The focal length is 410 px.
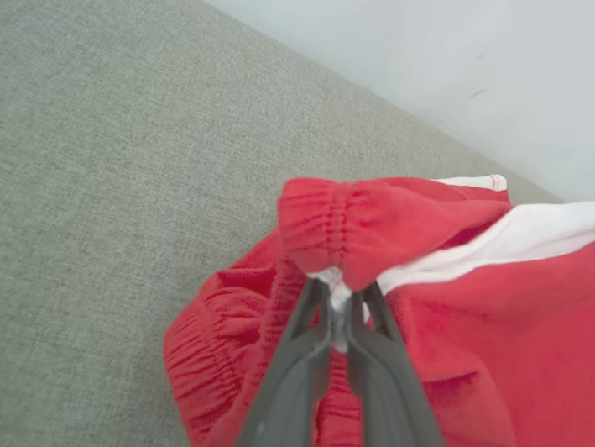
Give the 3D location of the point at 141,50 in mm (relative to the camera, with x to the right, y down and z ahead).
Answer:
(-83, -92, 235)

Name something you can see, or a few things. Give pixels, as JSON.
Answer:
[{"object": "garment", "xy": [552, 323]}]

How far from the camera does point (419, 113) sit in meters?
0.50

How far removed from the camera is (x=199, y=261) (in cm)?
17.4

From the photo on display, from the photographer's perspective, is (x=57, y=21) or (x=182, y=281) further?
(x=57, y=21)

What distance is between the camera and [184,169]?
199mm

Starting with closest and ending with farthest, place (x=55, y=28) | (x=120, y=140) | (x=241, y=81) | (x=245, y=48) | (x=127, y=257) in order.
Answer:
(x=127, y=257) → (x=120, y=140) → (x=55, y=28) → (x=241, y=81) → (x=245, y=48)

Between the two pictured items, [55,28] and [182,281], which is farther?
[55,28]

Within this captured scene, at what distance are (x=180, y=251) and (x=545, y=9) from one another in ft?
1.45

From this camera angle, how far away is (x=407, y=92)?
1.584 feet

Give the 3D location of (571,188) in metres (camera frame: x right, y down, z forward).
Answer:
(0.408, -0.054, 0.572)

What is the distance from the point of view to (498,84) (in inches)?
18.31

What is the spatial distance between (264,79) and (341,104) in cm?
6.0

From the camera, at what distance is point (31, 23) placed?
0.701ft

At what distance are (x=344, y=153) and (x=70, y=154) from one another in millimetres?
151

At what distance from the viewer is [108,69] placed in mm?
216

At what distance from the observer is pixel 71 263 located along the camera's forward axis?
0.15 m

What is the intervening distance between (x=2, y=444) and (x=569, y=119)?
0.60 metres
